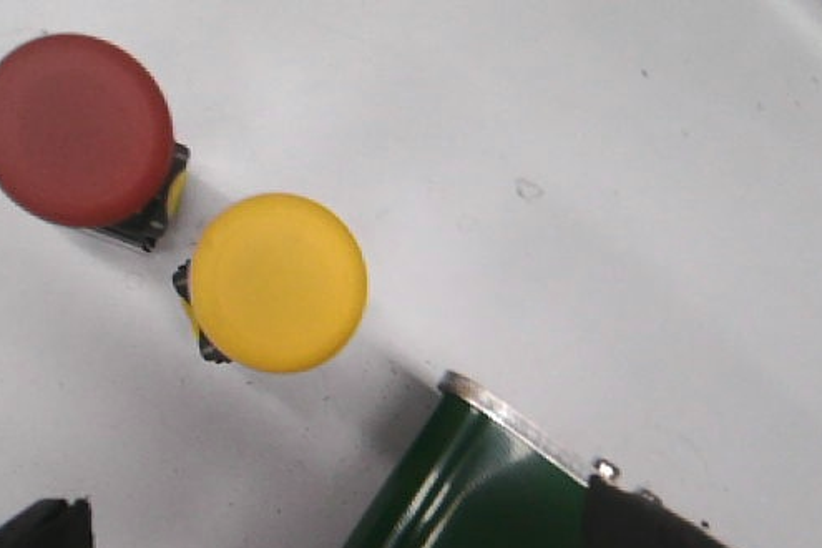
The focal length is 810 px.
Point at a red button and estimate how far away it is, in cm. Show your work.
Pixel: (75, 125)
Edge pixels: (75, 35), (75, 225)
Span in the image = 225 - 35 = 190 px
Actual span ≈ 3.8 cm
Distance = focal length × actual span / span in the image = 810 × 3.8 / 190 = 16.2 cm
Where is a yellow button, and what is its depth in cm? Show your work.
Pixel: (278, 289)
Edge pixels: (190, 283), (366, 283)
Span in the image = 366 - 190 = 176 px
Actual span ≈ 3.8 cm
Distance = focal length × actual span / span in the image = 810 × 3.8 / 176 = 17.5 cm
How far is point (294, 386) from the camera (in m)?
0.251
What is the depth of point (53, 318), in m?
0.237
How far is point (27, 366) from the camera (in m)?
0.236
